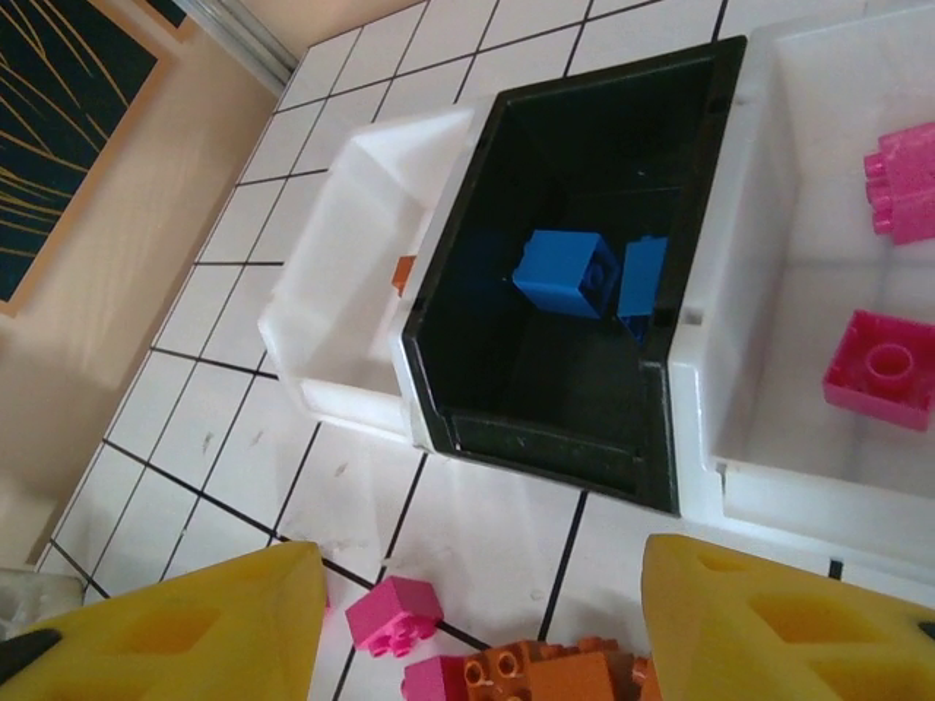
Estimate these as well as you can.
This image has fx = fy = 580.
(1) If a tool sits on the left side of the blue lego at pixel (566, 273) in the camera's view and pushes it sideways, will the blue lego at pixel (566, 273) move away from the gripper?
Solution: yes
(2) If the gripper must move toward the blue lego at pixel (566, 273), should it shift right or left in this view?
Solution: right
